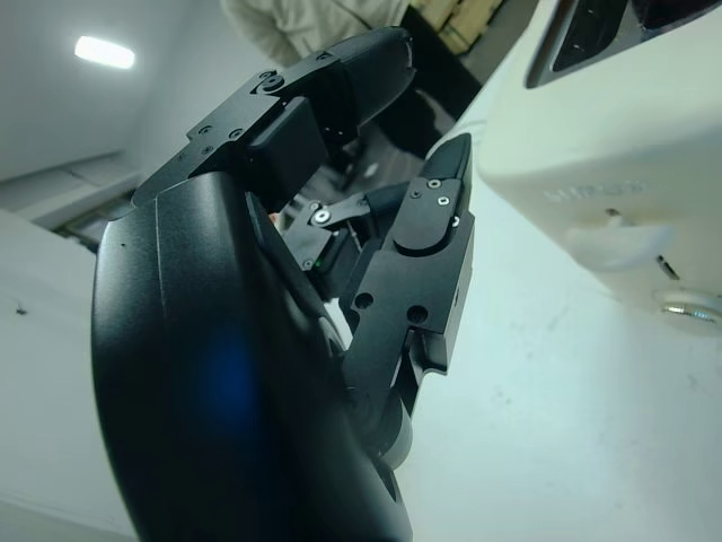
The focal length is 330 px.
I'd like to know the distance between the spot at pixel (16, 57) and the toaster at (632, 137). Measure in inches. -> Estimated: 132.8 in.
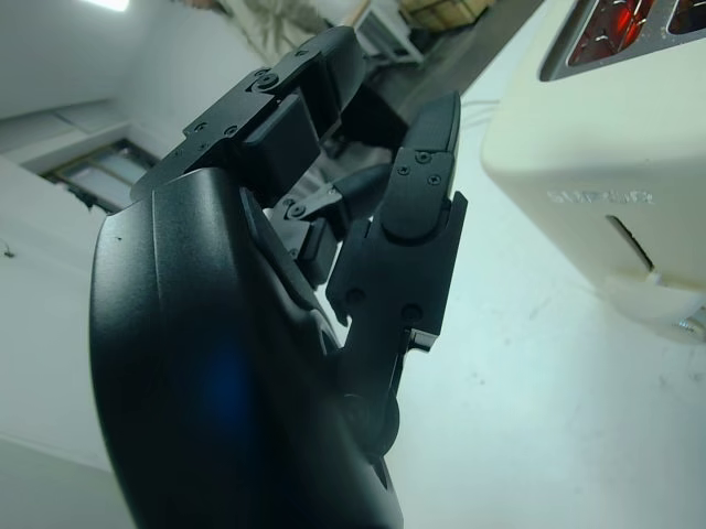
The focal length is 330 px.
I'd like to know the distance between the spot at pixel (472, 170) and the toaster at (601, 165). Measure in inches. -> Estimated: 11.8 in.
